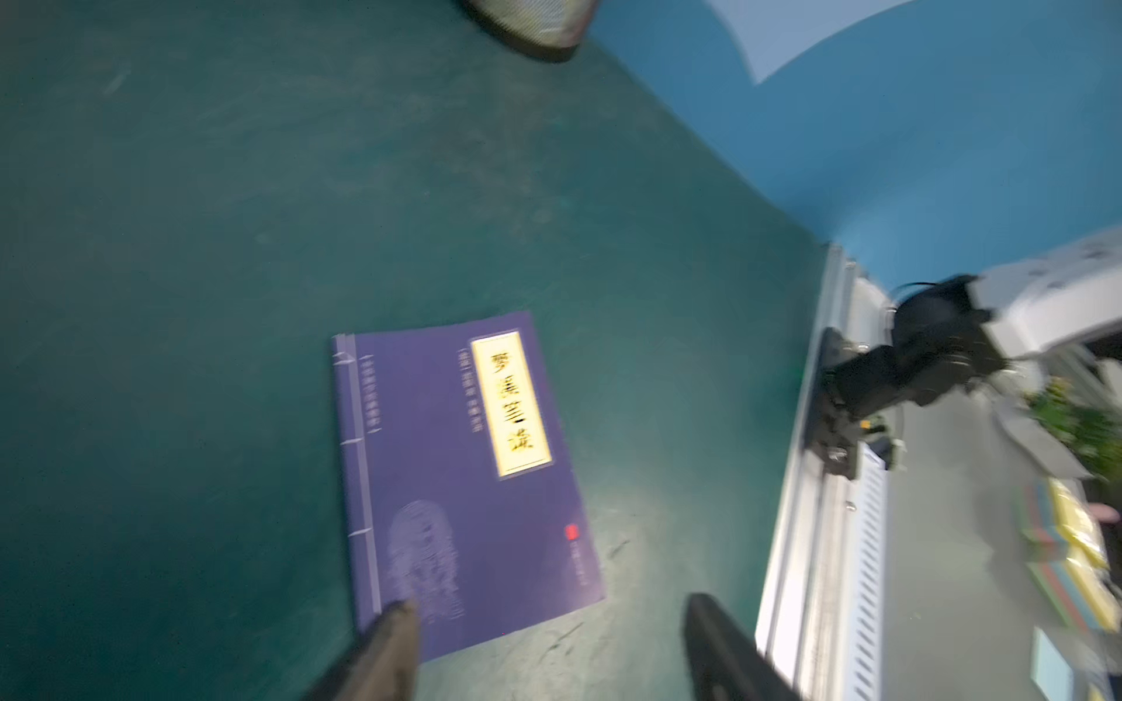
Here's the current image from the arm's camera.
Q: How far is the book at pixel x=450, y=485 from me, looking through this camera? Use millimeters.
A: 233 mm
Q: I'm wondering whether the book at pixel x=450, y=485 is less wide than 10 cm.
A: nope
